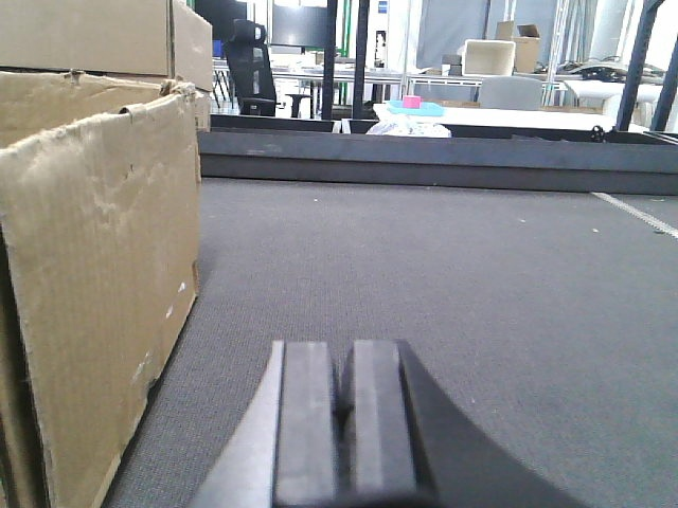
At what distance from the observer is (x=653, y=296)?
1.775 ft

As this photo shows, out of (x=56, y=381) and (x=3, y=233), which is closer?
(x=3, y=233)

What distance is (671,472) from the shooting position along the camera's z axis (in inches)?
12.46

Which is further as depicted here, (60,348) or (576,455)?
(576,455)

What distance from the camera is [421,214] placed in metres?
0.76

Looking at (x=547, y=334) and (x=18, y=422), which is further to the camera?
(x=547, y=334)

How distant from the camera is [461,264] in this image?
59.6 centimetres

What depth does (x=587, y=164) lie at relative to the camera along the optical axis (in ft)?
2.99

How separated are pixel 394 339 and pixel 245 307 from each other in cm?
14.0

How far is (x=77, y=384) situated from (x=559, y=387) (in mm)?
324

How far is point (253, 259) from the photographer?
0.58m

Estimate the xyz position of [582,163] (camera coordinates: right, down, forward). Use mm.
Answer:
(419, -128, 910)

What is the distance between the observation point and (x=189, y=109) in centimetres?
40.8

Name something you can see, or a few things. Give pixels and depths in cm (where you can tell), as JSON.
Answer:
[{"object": "raised dark ledge", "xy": [424, 159], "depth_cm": 89.6}, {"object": "office chair", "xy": [248, 65]}]

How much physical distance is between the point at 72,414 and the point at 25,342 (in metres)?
0.06

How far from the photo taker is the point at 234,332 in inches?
17.22

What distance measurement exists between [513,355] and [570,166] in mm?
591

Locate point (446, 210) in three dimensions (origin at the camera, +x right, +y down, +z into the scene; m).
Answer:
(0.161, -0.041, 0.786)
